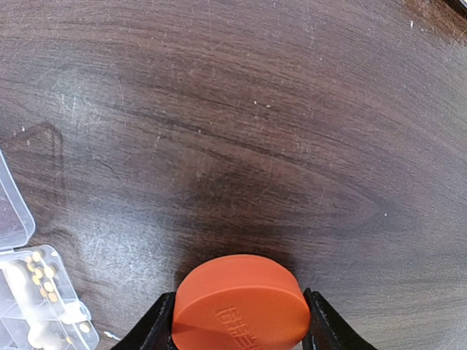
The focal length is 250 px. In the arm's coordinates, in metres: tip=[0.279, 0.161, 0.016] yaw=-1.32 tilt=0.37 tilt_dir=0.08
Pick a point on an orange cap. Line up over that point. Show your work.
Orange cap: pixel (238, 302)
Spot straight below the gripper: (241, 305)
Error right in the image ≈ -0.002 m
Error up in the image ≈ 0.015 m
Image right, in the arm's axes = (cos(yaw), sin(yaw)) = (cos(-1.32), sin(-1.32)) = (0.248, -0.969)
Image up, in the arm's axes = (-sin(yaw), cos(yaw)) = (0.969, 0.248)
Move = error right × image right + error up × image up = -0.002 × (0.248, -0.969) + 0.015 × (0.969, 0.248) = (0.014, 0.006) m
Goal = tip + move = (0.279, 0.161) + (0.014, 0.006) = (0.293, 0.167) m
Length of the move = √(0.014² + 0.006²) = 0.015 m
Lined up to begin with (within 0.02 m)? 0.015 < 0.02, so yes
